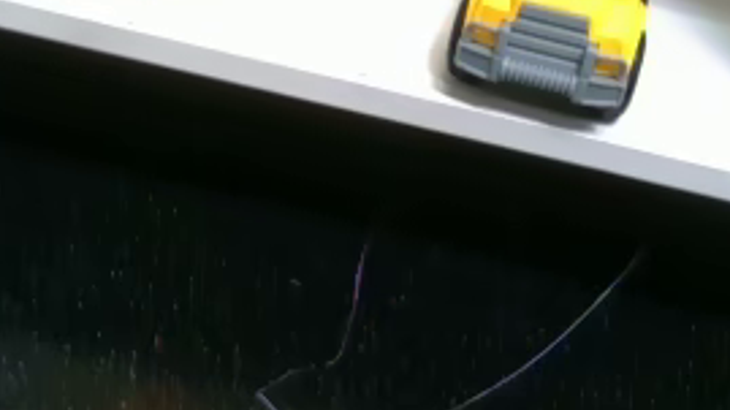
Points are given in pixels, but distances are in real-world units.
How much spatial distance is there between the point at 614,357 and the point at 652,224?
0.103 meters

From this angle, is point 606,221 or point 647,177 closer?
point 647,177

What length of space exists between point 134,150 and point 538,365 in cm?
21.0

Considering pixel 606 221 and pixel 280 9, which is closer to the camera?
pixel 280 9

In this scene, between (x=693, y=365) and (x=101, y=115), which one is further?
(x=101, y=115)

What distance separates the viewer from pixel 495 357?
33.3 centimetres

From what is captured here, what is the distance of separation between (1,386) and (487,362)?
0.554ft

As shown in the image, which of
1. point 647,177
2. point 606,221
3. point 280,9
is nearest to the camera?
point 647,177

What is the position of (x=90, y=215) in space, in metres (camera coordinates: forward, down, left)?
(0.374, 0.005, 0.113)

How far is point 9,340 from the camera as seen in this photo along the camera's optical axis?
312mm

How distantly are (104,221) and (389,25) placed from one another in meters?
0.143

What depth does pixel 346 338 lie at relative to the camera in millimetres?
332

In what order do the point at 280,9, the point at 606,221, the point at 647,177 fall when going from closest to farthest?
the point at 647,177, the point at 280,9, the point at 606,221

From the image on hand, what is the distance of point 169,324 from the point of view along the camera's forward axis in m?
0.328

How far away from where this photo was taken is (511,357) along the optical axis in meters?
0.334

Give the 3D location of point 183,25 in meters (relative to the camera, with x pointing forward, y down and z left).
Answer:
(0.318, -0.064, 0.064)

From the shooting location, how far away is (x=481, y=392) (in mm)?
318

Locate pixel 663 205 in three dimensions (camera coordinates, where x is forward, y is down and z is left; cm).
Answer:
(43.6, 0.0, -15.2)

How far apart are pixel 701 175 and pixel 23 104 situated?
31.7cm

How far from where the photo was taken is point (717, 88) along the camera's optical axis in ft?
1.100

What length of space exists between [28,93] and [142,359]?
191 millimetres

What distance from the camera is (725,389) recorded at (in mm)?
333

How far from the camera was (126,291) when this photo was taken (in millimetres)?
339
